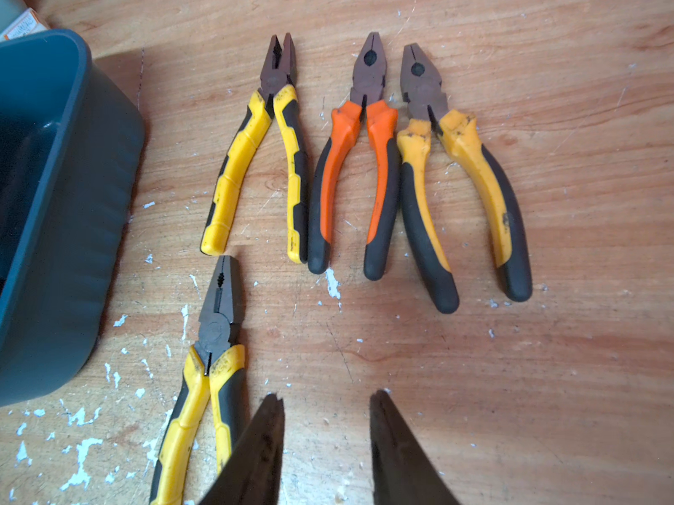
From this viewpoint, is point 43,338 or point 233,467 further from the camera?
point 43,338

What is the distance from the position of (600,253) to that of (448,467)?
13.2 centimetres

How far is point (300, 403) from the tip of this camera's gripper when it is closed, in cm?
7.6

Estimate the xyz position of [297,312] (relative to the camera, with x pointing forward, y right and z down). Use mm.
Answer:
(177, -26, 35)

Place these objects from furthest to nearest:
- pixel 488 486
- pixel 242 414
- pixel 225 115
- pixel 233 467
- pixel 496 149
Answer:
pixel 225 115 > pixel 496 149 > pixel 242 414 > pixel 488 486 > pixel 233 467

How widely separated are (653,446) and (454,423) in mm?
82

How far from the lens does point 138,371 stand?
185 mm

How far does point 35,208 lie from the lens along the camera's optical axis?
5.87 inches

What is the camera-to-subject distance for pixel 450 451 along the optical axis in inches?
5.73

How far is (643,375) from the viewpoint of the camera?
0.141 meters

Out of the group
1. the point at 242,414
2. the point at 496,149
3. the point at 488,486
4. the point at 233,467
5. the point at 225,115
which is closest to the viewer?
the point at 233,467

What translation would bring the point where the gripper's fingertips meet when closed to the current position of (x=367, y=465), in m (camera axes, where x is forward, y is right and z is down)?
(0.054, 0.019, 0.054)

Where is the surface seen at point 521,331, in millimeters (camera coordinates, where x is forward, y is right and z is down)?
(154, 97, 39)

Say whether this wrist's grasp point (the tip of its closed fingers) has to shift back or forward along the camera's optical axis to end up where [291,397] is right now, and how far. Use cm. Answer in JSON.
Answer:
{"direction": "forward", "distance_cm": 6.9}

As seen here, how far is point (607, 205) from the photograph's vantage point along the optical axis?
0.163 m

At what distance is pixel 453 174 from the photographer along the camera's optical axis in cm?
18.4

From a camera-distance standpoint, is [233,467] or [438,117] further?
[438,117]

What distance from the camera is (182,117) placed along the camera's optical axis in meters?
0.238

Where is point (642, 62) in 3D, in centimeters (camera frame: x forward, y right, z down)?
(18.1, 18.8, -10.9)

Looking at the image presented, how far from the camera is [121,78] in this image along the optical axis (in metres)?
0.266

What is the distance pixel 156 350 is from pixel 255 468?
6.35 inches

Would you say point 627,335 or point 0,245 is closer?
point 627,335

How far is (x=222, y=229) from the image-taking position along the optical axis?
19.0 centimetres

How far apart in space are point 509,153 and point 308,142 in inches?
5.25

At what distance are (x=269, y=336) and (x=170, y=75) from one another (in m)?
0.245

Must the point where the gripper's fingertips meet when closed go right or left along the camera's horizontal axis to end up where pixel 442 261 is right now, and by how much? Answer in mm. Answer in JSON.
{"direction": "right", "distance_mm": 60}

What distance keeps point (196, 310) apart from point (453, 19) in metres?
0.274
